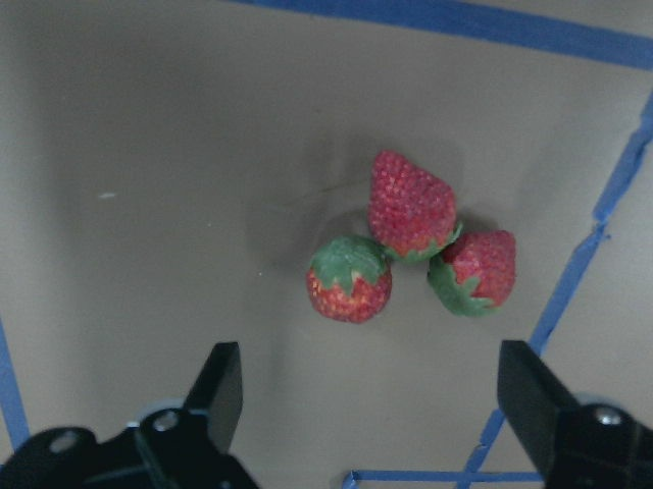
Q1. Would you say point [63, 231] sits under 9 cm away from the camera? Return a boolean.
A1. False

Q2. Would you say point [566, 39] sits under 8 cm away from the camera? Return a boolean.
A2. False

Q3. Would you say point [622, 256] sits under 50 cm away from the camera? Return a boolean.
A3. True

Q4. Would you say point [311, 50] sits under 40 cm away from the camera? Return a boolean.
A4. True

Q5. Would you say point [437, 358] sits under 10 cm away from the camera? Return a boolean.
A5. False

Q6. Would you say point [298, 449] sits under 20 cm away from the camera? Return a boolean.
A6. False

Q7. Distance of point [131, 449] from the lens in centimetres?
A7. 9.6 cm

